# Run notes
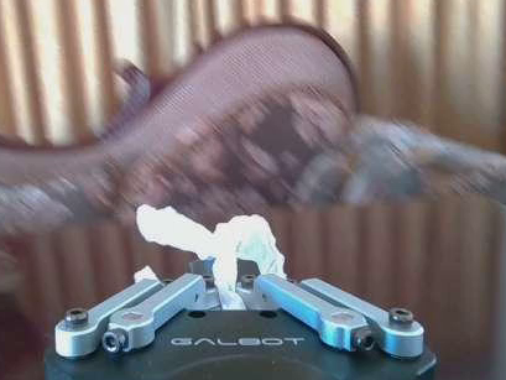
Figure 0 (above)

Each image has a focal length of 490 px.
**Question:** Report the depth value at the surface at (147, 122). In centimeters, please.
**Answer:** 166 centimeters

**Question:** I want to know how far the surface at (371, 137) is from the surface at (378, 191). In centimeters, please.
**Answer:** 48 centimeters

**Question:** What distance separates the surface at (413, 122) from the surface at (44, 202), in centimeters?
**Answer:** 171 centimeters

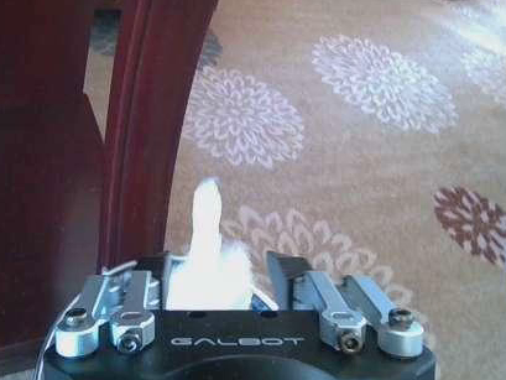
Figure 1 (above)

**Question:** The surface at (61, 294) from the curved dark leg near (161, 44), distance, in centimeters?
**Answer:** 37 centimeters

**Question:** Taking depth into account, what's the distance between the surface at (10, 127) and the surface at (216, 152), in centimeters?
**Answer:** 38 centimeters

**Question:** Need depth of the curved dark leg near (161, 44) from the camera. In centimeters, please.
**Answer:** 38 centimeters

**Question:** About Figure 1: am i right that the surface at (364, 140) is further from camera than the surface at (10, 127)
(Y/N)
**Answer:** Y

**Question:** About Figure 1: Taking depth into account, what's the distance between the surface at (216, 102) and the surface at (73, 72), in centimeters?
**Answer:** 35 centimeters

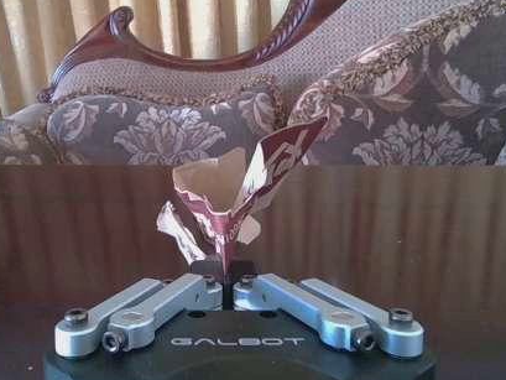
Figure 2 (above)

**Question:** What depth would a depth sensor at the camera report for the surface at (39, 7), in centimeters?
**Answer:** 204 centimeters

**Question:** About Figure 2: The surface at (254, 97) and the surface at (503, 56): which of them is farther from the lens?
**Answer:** the surface at (254, 97)

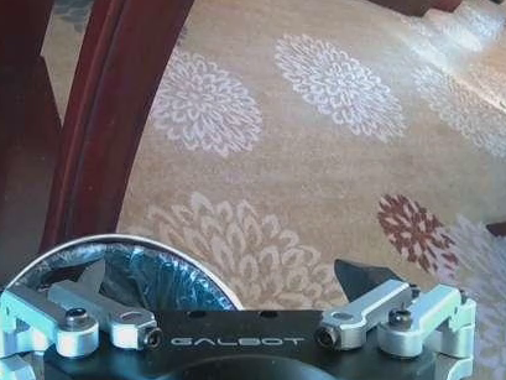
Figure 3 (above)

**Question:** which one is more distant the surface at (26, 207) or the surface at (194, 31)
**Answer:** the surface at (194, 31)

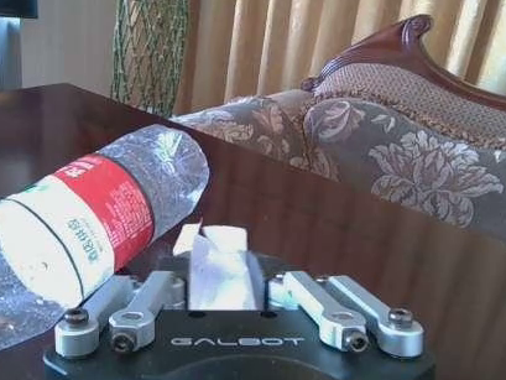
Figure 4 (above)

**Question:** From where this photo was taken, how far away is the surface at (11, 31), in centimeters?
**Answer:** 227 centimeters

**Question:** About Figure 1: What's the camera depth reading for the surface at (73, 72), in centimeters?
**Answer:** 77 centimeters

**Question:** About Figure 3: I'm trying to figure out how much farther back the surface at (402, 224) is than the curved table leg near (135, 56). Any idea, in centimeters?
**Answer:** 70 centimeters

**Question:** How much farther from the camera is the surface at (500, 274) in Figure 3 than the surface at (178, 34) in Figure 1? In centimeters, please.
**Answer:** 77 centimeters

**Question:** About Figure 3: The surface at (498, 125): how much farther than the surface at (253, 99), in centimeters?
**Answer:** 66 centimeters

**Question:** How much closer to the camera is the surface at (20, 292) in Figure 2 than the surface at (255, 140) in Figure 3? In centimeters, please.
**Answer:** 75 centimeters

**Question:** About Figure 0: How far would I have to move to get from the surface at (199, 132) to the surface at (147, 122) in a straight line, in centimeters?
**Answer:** 28 centimeters

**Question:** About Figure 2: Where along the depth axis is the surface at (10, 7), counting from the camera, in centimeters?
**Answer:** 204 centimeters

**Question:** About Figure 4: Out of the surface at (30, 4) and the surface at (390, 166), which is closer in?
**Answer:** the surface at (390, 166)

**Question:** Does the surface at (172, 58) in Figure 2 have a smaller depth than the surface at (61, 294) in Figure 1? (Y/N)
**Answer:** N

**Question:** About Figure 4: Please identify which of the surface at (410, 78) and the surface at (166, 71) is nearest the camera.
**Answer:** the surface at (410, 78)

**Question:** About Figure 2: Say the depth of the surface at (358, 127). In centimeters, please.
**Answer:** 125 centimeters

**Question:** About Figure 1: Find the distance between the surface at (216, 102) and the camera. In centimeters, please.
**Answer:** 104 centimeters

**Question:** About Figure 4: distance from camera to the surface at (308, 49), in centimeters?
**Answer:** 231 centimeters

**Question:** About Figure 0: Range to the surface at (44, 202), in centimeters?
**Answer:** 143 centimeters

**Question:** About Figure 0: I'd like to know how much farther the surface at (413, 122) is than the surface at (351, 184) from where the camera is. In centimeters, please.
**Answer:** 122 centimeters

